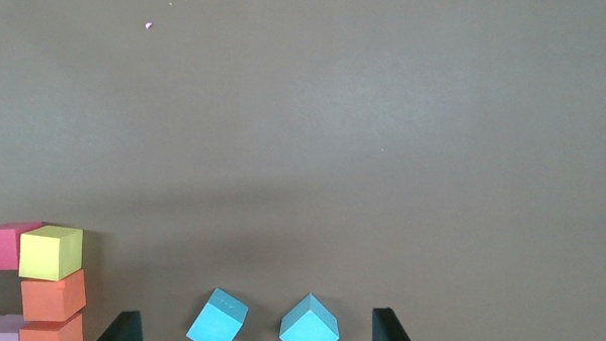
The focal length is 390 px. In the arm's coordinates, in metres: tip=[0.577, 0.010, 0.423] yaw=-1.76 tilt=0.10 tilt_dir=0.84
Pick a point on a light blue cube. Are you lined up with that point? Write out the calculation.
Light blue cube: at (308, 329)
Where the gripper would land: (298, 193)
Gap right in the image ~ 0.013 m
Gap up in the image ~ -0.185 m
Image right, in the arm's axes = (cos(yaw), sin(yaw)) = (cos(-1.76), sin(-1.76)) = (-0.188, -0.982)
Image up, in the arm's axes = (-sin(yaw), cos(yaw)) = (0.982, -0.188)
Move = gap right * image right + gap up * image up = 0.013 * (-0.188, -0.982) + (-0.185) * (0.982, -0.188) = (-0.184, 0.022) m
Target = tip + move = (0.577, 0.010) + (-0.184, 0.022) = (0.393, 0.032) m
Length of the move = sqrt((-0.184)**2 + 0.022**2) = 0.185 m
Lined up (within 0.02 m)? 0.185 >= 0.02, so no
